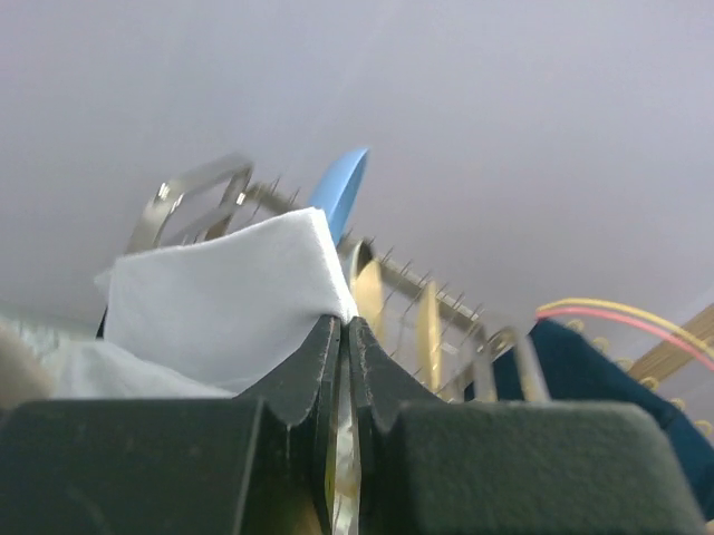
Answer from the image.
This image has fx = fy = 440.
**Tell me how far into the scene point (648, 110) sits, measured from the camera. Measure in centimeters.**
Approx. 56.6 cm

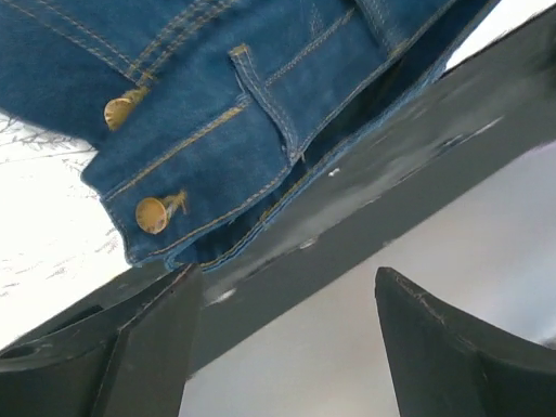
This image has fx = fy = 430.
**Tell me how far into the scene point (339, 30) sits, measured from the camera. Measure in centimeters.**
Approx. 24.7 cm

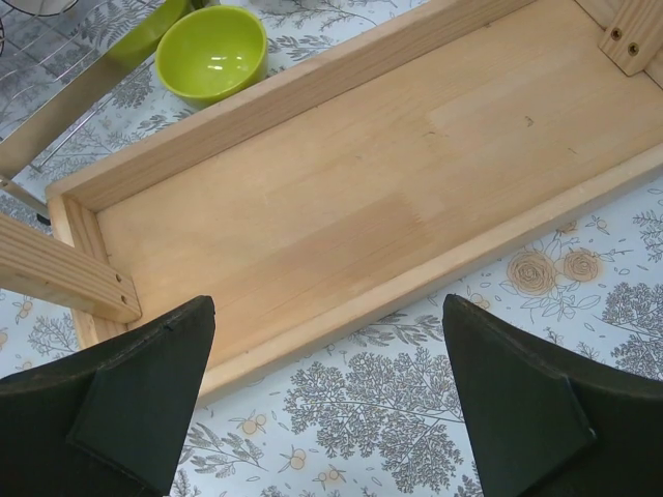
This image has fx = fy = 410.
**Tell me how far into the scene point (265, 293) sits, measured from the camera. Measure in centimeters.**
Approx. 35.9 cm

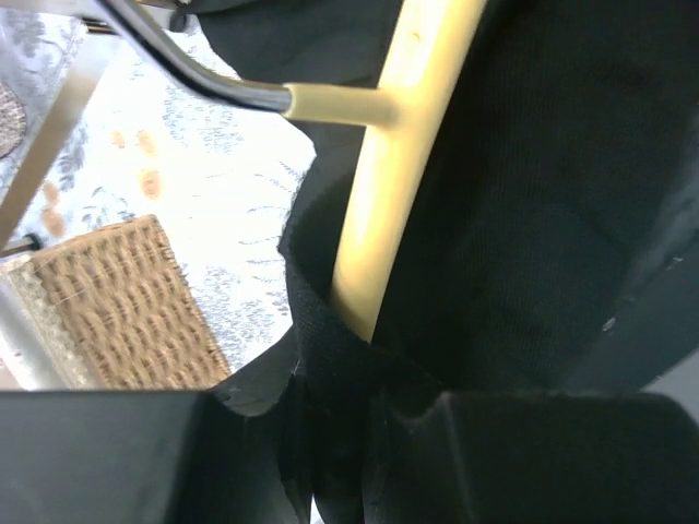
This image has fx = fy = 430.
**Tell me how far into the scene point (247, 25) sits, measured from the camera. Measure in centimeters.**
Approx. 31.7 cm

